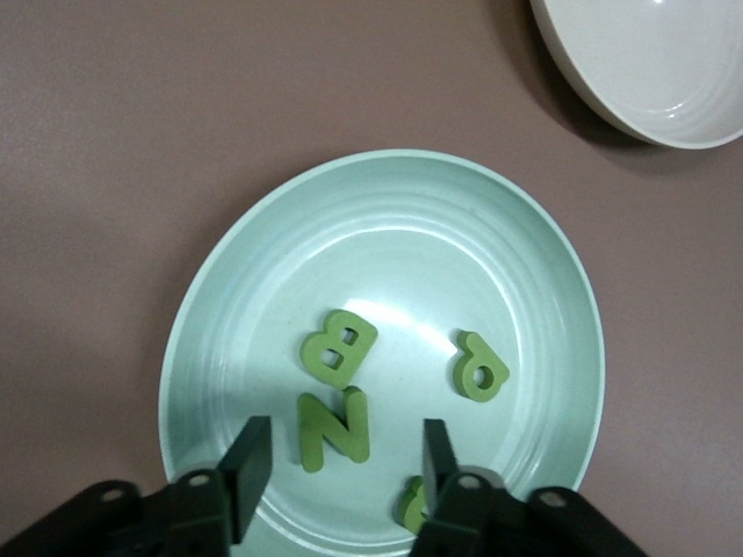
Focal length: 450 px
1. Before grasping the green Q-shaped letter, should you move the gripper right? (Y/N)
Y.
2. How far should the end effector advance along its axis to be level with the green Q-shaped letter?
About 52mm.
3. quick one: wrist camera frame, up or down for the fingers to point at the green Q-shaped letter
Up.
